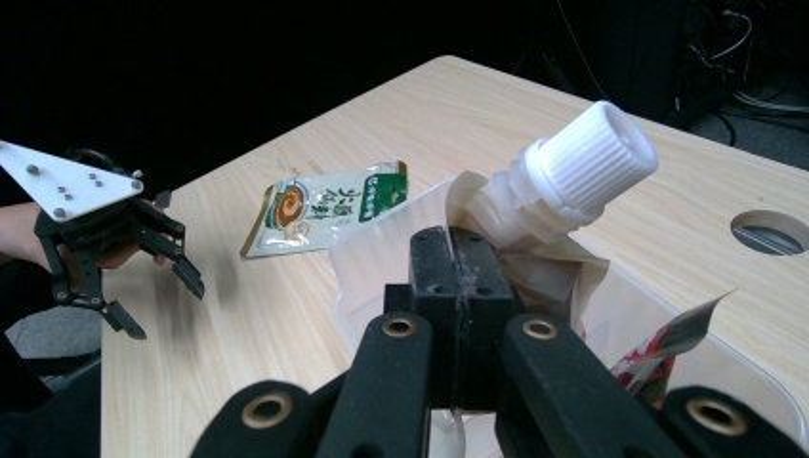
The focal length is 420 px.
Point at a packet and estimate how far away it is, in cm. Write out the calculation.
Location: (315, 205)
Opposite edges: (257, 221), (405, 196)
Span in pixels = sqrt((405 - 257)**2 + (221 - 196)**2) = 150 px
Real span ~ 17.6 cm
Depth = focal length * real span / span in pixels = 420 * 17.6 / 150 = 49.3 cm
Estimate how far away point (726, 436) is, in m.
0.050
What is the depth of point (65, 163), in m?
0.308
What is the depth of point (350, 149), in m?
0.566
